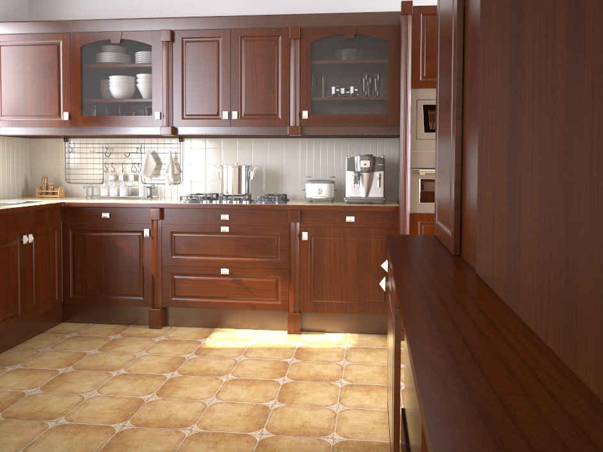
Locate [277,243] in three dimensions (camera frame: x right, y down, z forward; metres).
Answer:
(-0.15, 0.11, 3.60)

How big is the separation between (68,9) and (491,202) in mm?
3933

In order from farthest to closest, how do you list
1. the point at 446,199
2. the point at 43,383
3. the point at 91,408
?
the point at 43,383
the point at 91,408
the point at 446,199

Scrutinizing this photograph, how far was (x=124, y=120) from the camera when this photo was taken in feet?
12.3

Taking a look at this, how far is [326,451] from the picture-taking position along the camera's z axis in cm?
215

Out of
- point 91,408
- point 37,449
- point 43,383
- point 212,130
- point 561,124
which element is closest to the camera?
point 561,124

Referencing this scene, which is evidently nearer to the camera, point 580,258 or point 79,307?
point 580,258

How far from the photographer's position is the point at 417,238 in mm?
2017

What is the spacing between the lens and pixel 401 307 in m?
1.03

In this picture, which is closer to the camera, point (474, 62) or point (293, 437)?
point (474, 62)

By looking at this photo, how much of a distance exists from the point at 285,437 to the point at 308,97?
212 cm

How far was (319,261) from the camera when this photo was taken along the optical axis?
11.7ft

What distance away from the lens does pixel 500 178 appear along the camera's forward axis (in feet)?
4.43

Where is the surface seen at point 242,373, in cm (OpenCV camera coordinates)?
(-30, 74, 293)

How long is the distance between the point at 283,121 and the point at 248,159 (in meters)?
0.62

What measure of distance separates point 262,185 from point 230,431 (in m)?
2.15

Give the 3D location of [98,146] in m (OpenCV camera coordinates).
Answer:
(-1.54, -0.60, 4.27)

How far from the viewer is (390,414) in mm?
1767

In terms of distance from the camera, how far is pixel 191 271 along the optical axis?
3.68 metres

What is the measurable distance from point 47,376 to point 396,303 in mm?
2108

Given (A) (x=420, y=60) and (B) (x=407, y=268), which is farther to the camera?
(A) (x=420, y=60)

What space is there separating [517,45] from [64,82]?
3.29 meters

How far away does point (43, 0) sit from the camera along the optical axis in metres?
4.21
